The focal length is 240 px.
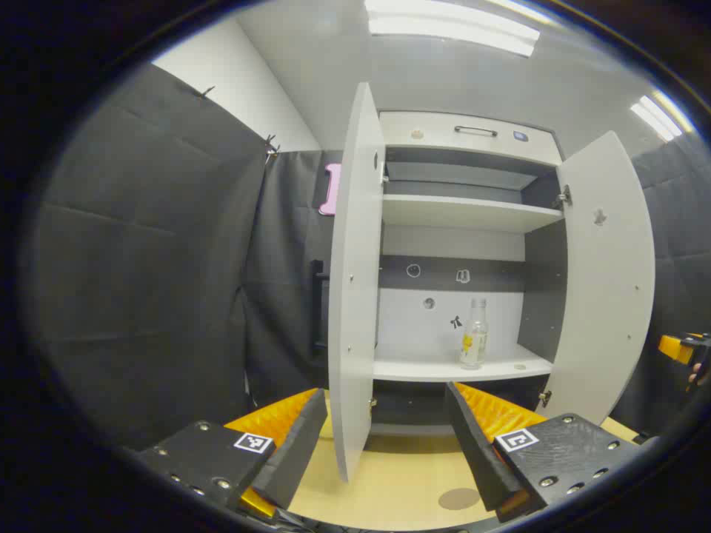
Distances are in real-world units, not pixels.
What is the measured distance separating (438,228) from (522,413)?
0.74 m

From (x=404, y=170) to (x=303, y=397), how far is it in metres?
0.70

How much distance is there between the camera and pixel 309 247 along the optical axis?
116.4cm

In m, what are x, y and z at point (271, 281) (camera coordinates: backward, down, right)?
(-1.127, 0.083, -0.420)

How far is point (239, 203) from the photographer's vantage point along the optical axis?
3.478 ft

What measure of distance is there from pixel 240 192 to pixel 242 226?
0.21m

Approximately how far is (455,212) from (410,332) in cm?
45.9

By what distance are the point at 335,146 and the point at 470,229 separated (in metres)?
2.91

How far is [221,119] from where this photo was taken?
0.82 metres

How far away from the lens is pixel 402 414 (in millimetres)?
582

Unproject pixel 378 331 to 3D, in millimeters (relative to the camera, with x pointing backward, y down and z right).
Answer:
(-766, 247, 75)

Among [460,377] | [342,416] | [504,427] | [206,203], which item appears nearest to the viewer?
[504,427]

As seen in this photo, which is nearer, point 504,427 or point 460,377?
point 504,427

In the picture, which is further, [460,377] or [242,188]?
[242,188]

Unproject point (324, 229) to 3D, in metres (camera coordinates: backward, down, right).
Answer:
(-1.183, -0.215, -0.162)

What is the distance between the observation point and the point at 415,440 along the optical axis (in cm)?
48.2

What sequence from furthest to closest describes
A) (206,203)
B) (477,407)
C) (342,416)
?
(206,203), (342,416), (477,407)

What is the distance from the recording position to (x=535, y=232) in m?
0.58

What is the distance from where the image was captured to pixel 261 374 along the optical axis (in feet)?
3.43

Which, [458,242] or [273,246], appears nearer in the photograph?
[458,242]

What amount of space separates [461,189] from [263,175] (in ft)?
3.57

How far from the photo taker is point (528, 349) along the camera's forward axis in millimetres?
564

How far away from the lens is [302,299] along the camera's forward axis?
3.669 ft
